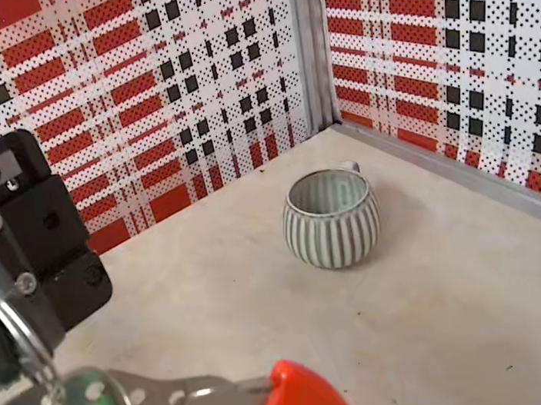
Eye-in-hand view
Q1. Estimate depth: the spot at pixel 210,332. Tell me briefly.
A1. Its depth is about 0.559m.

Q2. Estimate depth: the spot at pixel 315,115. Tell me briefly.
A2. Its depth is about 0.914m.

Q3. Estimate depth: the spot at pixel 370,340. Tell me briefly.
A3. Its depth is about 0.526m.

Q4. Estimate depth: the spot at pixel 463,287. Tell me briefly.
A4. Its depth is about 0.566m.

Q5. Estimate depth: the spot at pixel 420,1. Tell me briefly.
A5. Its depth is about 0.704m.

